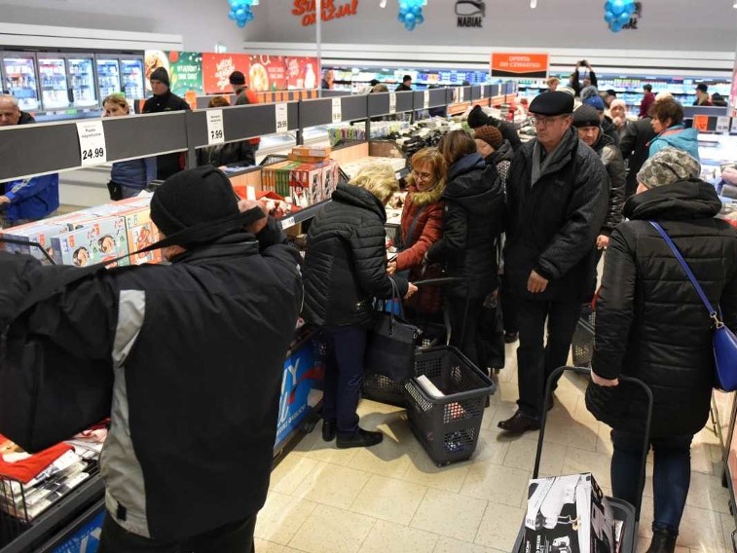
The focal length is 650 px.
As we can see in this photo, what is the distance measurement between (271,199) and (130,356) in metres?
2.63

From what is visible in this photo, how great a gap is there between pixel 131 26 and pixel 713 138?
13.1 meters

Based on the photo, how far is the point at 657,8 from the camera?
1716 cm

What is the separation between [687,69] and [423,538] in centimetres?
1738

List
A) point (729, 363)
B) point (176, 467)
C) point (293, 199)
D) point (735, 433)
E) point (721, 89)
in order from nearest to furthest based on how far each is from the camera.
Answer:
point (176, 467)
point (729, 363)
point (735, 433)
point (293, 199)
point (721, 89)

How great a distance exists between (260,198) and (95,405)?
254 cm

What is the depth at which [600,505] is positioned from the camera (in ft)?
7.28

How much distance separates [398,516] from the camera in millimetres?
3227

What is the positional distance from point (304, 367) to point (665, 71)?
54.5ft

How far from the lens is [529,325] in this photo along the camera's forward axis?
3.68 m

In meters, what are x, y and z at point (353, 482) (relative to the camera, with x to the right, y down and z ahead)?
(-0.08, 1.10, 3.50)

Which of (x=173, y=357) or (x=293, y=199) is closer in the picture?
(x=173, y=357)

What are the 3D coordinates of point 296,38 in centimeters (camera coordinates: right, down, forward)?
(-238, -786, 2156)

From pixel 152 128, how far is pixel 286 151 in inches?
105

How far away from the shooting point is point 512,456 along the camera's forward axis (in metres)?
3.74

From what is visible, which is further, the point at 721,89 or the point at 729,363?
the point at 721,89

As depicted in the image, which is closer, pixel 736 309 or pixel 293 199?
pixel 736 309

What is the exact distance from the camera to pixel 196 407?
1.64 m

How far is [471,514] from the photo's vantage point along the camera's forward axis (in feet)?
10.6

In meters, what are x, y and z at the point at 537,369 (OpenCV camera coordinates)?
(0.98, 0.54, 3.76)

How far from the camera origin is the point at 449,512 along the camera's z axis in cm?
326

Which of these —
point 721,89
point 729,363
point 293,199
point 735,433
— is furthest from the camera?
point 721,89

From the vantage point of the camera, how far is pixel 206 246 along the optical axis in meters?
1.68
